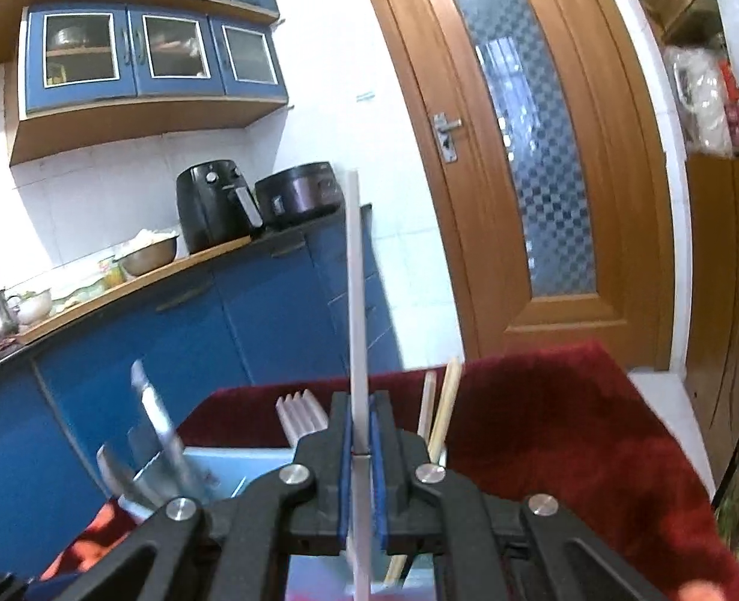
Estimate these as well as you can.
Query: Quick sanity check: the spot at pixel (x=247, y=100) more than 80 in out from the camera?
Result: No.
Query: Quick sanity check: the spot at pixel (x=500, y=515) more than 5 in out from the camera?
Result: No.
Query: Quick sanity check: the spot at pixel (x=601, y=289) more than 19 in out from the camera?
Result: Yes.
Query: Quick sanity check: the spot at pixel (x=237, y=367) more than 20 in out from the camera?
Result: Yes.
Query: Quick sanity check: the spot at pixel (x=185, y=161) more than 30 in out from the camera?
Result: Yes.
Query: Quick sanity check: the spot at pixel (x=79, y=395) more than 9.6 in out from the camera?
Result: Yes.
